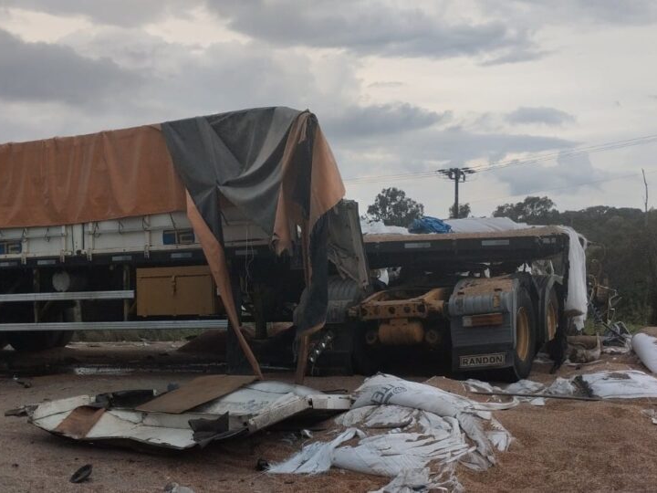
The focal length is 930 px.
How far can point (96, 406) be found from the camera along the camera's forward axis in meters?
7.63

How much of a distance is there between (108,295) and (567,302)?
20.6 feet

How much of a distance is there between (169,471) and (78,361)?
8.69 m

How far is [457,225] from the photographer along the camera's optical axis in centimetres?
1325

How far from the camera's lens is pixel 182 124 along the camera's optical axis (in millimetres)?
10932

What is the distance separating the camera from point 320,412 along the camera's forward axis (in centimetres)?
743

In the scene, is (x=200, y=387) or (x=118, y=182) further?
(x=118, y=182)

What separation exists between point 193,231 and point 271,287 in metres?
1.19

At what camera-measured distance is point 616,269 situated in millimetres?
25984

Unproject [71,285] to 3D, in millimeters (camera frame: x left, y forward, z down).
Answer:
(3442, 12474, 520)

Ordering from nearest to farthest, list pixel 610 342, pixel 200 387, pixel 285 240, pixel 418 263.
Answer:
pixel 200 387
pixel 285 240
pixel 418 263
pixel 610 342

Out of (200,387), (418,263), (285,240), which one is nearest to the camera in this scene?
(200,387)

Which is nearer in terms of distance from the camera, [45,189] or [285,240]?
[285,240]

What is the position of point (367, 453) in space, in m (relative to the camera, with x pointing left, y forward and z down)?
(-0.26, 6.32, 1.41)

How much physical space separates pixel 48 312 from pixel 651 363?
7.99 m

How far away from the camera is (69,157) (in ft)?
38.9

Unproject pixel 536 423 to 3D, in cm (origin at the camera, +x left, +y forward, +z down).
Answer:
(-166, 742, 141)

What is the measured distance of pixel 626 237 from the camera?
2547 cm

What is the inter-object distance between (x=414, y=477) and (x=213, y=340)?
9973mm

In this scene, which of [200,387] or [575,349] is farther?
[575,349]

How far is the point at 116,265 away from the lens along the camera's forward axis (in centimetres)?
1198

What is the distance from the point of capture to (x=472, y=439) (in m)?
6.67

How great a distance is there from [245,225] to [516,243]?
3234mm
